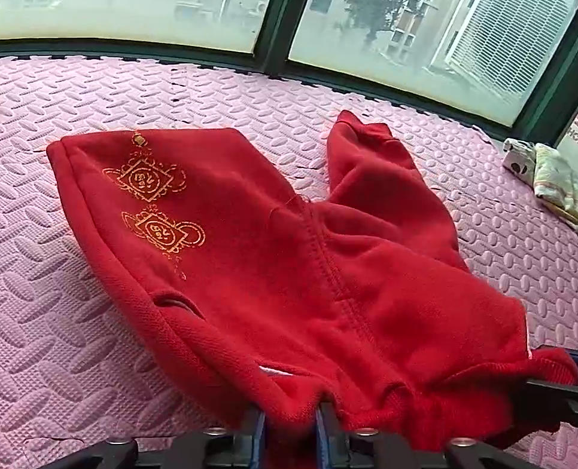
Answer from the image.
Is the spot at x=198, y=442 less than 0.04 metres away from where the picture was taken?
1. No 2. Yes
1
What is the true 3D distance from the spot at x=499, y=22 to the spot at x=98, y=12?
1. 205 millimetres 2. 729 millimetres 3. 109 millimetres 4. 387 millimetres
2
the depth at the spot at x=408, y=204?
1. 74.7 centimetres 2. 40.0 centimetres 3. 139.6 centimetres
2
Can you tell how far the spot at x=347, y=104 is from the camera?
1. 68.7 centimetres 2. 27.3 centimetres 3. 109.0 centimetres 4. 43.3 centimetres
1
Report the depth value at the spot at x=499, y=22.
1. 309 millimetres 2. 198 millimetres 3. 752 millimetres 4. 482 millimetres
3
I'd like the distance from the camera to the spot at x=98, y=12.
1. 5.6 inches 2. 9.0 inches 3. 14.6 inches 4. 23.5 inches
4
